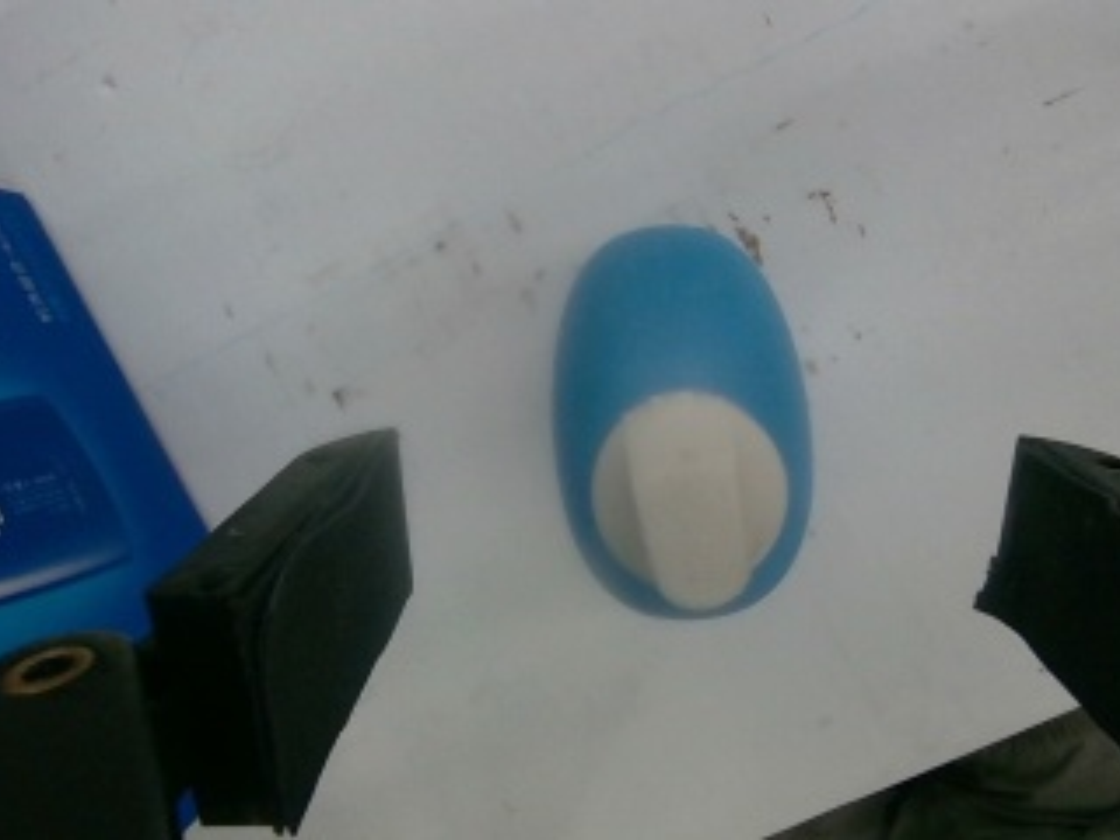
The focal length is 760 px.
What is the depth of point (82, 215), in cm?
31.2
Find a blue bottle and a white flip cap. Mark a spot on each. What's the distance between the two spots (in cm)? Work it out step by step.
Blue bottle: at (680, 404), depth ≈ 12.7 cm
White flip cap: at (687, 477), depth ≈ 11.9 cm
Difference across the image ≈ 1.2 cm
Depth difference = 12.7 - 11.9 = 0.8 cm
Straight-line distance = √(difference across the image² + depth difference²) = √(1.2² + 0.8²) = 1.4 cm
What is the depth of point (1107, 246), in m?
0.296
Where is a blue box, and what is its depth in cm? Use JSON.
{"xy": [36, 512], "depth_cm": 24.9}
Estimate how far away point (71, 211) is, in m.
0.311
